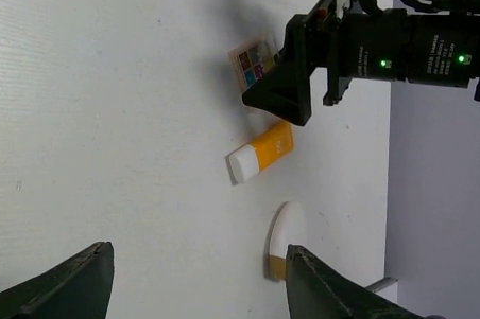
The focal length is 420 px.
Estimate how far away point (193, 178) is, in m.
0.41
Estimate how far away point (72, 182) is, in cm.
32.0
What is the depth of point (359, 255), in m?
0.69
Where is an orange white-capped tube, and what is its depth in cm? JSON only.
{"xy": [274, 143], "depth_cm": 47.1}
